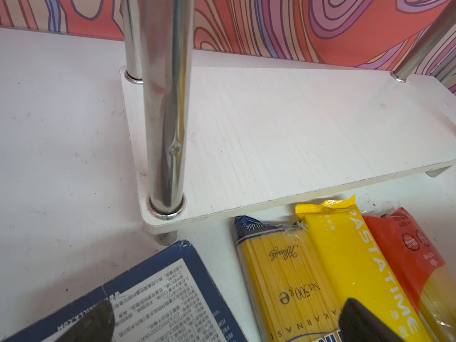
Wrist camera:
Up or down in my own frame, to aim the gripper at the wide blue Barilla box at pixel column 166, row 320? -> down
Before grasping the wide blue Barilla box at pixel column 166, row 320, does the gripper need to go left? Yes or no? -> yes
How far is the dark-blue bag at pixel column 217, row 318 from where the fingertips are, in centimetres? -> 5.9
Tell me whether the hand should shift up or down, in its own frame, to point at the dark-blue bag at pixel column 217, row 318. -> down
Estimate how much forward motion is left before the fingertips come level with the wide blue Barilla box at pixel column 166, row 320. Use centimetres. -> 2.6
